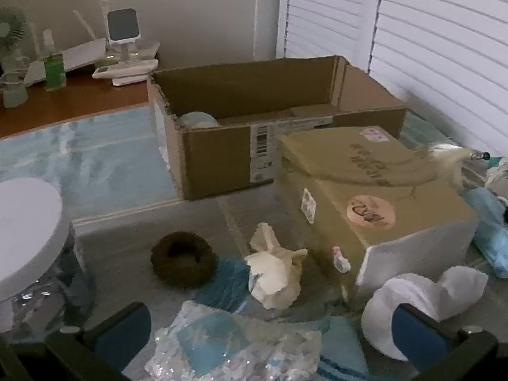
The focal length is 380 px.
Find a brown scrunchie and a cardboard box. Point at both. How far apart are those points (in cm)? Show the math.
Brown scrunchie: pixel (184, 262), depth: about 25.2 cm
Cardboard box: pixel (366, 196), depth: about 22.5 cm
Difference across the image: about 12.6 cm
Depth difference = 25.2 - 22.5 = 2.7 cm
Straight-line distance = sqrt(difference across the image^2 + depth difference^2) = sqrt(12.6^2 + 2.7^2) = 12.9 cm
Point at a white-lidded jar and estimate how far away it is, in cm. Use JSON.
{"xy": [5, 260], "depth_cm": 16.0}
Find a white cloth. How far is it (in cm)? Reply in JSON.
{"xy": [442, 298], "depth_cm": 20.7}
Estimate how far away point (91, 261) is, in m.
0.253
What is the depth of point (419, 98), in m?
0.494
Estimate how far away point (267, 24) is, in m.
0.950
